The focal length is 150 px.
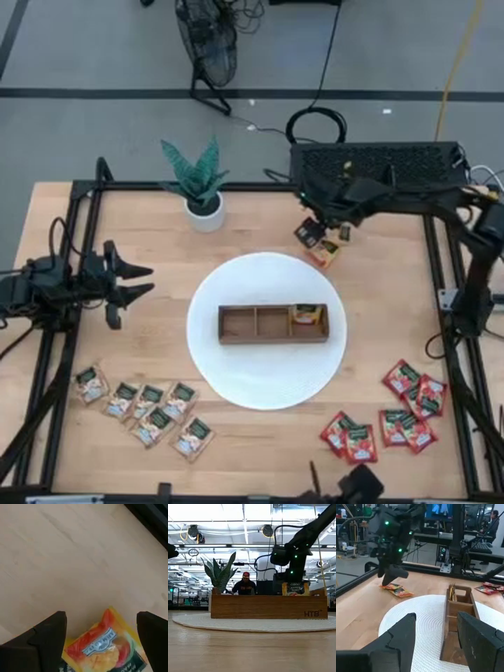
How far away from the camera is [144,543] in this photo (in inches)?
5.65

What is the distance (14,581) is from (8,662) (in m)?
0.098

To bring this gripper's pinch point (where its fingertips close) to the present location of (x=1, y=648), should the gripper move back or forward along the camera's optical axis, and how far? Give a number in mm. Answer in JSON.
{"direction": "back", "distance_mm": 72}

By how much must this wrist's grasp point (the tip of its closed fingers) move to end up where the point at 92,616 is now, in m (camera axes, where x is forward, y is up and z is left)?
(0.026, -0.006, 0.005)

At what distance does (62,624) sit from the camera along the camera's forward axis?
3.52 inches

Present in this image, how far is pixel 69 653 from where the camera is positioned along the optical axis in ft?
0.398

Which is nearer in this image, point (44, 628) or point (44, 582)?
point (44, 628)

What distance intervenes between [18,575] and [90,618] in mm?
71

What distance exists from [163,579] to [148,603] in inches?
1.10

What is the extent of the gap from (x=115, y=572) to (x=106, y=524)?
4.6 cm

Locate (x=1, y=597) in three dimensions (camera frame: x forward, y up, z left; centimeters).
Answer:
(12.5, -0.8, 6.8)

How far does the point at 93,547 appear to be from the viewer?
0.448 feet

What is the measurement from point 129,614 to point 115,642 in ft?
0.098

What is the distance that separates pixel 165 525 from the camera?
0.134 meters

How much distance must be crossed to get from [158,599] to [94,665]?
8.6cm

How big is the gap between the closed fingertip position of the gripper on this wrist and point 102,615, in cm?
2.7

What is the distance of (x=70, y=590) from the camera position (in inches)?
5.23

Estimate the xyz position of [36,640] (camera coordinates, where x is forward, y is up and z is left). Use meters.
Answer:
(0.062, -0.022, 0.019)

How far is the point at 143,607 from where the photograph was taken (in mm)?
141

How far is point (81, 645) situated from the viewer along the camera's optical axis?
0.122 meters

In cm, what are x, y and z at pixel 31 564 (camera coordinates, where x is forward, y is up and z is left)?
(12.9, 2.0, 4.5)

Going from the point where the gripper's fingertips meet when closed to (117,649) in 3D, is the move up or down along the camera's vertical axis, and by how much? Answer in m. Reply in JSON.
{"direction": "down", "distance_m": 0.033}

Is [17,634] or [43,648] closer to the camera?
[43,648]

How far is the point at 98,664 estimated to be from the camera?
124mm
